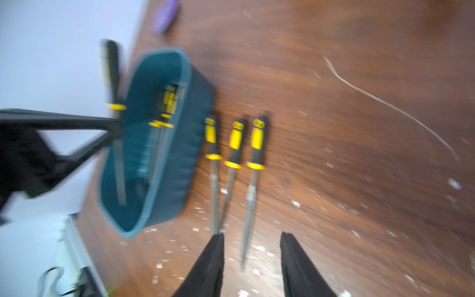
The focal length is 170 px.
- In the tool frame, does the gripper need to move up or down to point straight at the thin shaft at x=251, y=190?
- Move down.
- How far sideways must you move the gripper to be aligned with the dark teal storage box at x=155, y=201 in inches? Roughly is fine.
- Approximately 5 in to the left.
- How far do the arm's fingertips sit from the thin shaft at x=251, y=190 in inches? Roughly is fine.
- Roughly 5 in.
